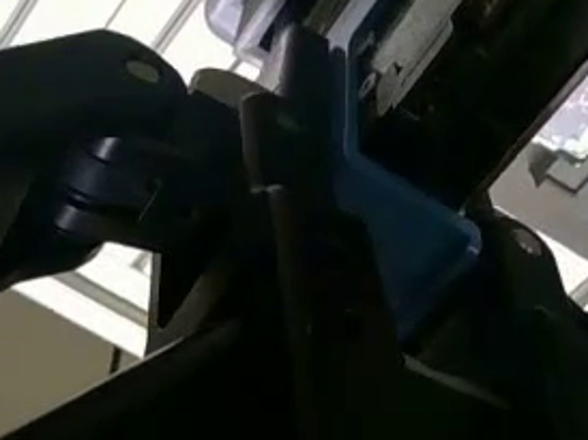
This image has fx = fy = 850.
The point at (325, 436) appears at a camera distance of 6.9 cm.
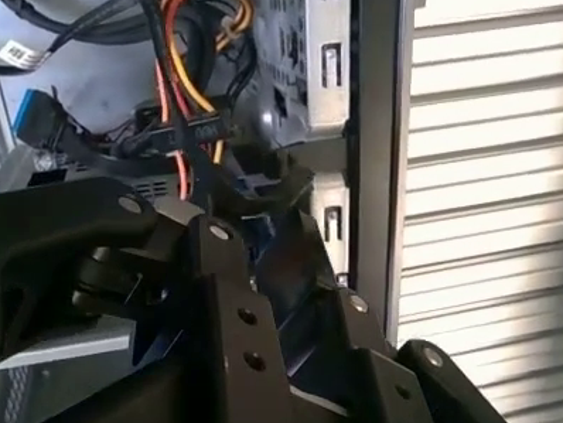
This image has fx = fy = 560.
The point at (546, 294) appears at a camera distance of 44.8 cm.
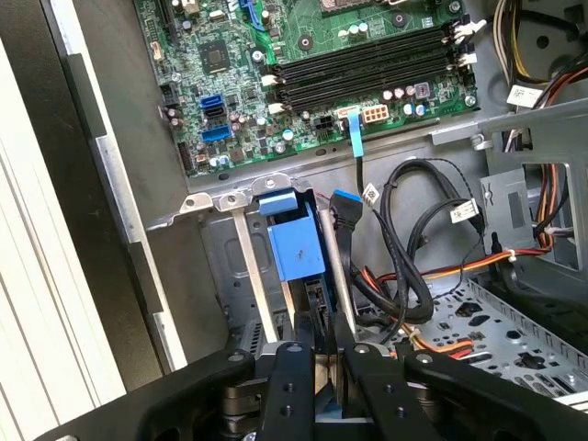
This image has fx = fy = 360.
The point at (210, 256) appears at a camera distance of 32.5 cm.
